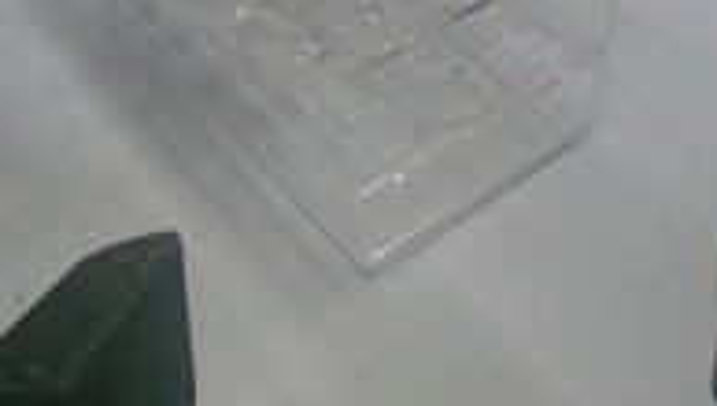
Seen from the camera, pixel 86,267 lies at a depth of 9.4 cm.
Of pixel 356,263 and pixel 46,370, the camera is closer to pixel 46,370.
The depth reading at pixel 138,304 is 8.7 cm.
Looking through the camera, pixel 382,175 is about 18.9 cm away.
